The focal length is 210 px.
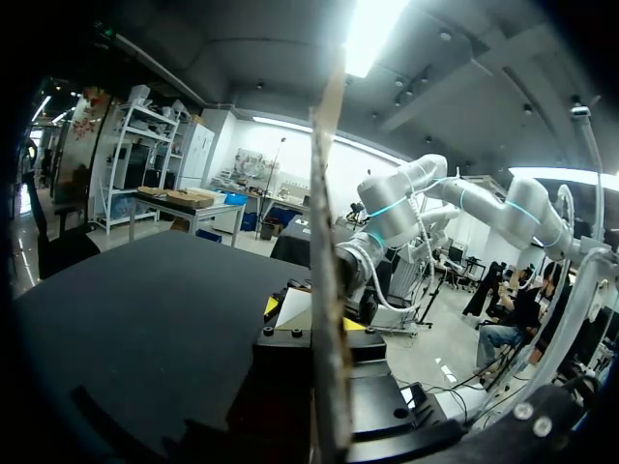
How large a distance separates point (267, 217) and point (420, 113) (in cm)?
382.2

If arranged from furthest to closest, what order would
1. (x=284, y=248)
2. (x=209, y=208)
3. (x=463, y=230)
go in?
(x=463, y=230)
(x=209, y=208)
(x=284, y=248)

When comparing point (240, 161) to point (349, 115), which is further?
point (240, 161)

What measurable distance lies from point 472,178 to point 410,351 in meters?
3.837

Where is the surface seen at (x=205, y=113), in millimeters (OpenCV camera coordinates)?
(-2516, -2803, 3379)

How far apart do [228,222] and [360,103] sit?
3581 millimetres

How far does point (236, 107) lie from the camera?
357.4 cm

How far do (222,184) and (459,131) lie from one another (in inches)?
202.07

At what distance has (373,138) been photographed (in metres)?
4.053

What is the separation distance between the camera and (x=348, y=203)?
15.615 ft

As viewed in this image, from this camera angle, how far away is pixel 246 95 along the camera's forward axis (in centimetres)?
352.8

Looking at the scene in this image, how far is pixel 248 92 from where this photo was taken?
3.513m

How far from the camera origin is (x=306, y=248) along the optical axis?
3.805 feet

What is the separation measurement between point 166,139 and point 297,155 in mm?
2954

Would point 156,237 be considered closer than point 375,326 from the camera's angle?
Yes

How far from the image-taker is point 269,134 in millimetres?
4318

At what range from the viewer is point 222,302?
38.8 centimetres

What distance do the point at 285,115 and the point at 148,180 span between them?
303.3 cm

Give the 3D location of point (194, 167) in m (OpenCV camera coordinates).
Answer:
(-2.424, -1.404, 3.285)

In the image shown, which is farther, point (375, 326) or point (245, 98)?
point (245, 98)

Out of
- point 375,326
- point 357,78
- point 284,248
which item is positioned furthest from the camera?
point 357,78

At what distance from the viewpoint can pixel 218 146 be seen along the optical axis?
3.692 metres

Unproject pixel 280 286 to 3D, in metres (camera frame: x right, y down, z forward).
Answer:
(-0.106, 0.131, 0.543)
